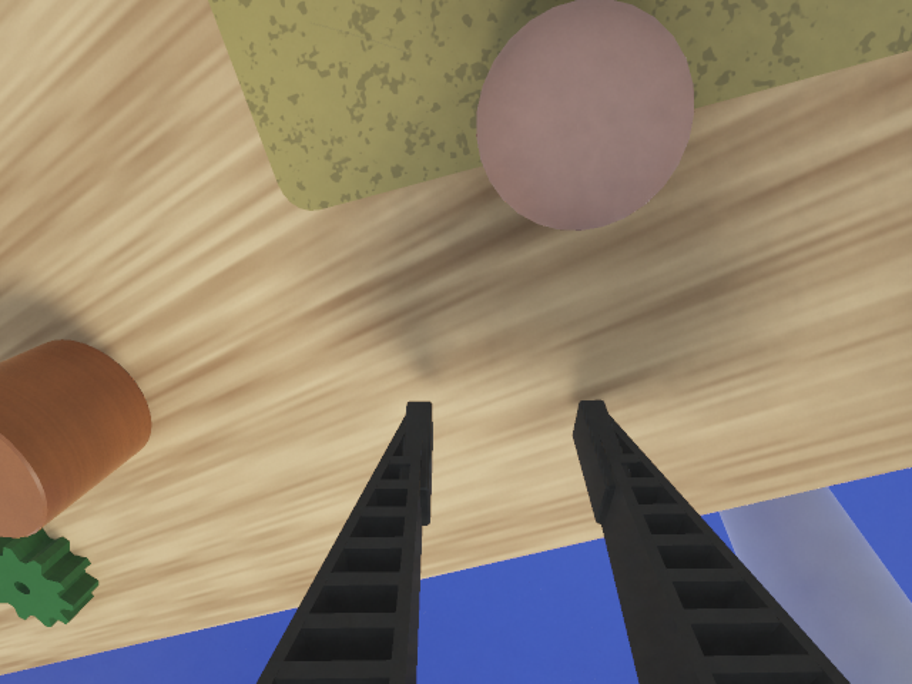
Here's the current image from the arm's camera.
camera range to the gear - 9.0 in
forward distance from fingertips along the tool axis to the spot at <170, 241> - 1.8 in
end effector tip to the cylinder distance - 5.6 in
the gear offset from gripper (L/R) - 8.1 in to the left
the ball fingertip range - 3.4 in
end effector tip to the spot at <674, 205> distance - 2.9 in
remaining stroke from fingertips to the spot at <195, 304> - 1.6 in
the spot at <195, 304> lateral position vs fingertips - 4.0 in to the left
